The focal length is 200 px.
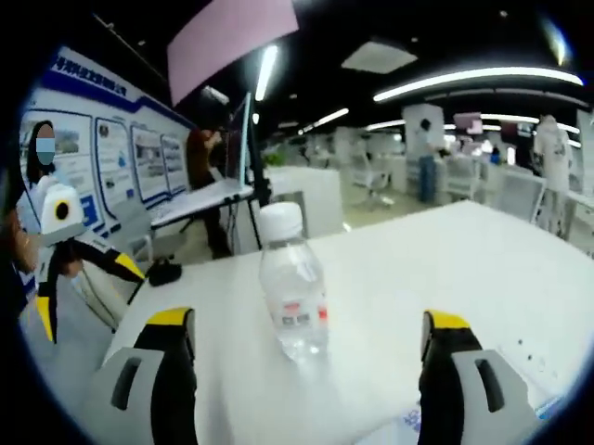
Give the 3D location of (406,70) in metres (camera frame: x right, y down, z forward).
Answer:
(1.900, -2.948, 2.487)

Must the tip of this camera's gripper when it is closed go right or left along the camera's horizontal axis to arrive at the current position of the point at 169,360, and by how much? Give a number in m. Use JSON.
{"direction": "left", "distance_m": 0.067}

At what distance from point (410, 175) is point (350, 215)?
1699mm

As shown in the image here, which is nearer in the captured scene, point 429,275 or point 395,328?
point 395,328

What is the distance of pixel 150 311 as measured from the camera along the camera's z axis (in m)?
0.270

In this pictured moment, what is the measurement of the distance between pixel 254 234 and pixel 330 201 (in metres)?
0.836

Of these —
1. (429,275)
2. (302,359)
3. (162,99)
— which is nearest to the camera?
(302,359)

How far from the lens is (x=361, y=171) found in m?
2.916

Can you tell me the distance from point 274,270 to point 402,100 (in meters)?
6.164

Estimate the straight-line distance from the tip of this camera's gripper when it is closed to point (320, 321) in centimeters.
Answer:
4.5

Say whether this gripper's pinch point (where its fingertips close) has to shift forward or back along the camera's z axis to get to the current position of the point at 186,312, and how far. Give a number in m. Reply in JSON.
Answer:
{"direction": "back", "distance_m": 0.037}

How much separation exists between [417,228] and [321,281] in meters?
0.433

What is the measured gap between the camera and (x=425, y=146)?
260.5cm

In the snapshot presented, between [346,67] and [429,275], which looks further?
[346,67]

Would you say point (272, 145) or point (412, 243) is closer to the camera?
point (412, 243)

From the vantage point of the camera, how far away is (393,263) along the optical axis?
35.4 cm

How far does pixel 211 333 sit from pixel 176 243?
156.8 cm

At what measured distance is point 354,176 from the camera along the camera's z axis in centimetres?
313.5

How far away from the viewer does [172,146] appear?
296.7 cm

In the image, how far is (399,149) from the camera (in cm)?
477.1

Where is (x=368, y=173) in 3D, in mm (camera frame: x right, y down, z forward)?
(926, -792, 2808)

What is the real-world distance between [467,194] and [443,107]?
359.9 centimetres

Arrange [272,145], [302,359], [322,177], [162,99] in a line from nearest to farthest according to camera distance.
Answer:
[302,359] → [322,177] → [162,99] → [272,145]

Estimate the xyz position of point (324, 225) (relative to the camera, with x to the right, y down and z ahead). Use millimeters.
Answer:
(183, -4, 2036)

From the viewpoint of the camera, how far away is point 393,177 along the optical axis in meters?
3.925

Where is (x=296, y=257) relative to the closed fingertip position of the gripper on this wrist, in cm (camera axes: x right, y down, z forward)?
(-1.9, -3.2, 2.1)

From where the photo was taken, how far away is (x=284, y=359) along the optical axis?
7.71 inches
